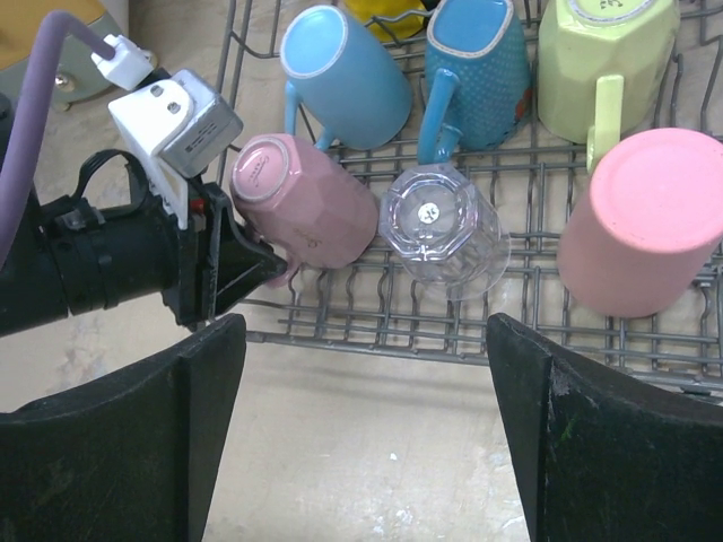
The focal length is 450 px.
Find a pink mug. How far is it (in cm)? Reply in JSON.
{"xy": [295, 194], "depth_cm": 29.3}
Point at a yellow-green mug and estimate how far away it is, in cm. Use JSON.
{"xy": [603, 53], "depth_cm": 25.1}
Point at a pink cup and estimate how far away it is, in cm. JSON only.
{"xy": [644, 228], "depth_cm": 19.7}
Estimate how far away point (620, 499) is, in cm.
7.2
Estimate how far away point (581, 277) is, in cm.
27.8
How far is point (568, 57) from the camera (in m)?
0.264
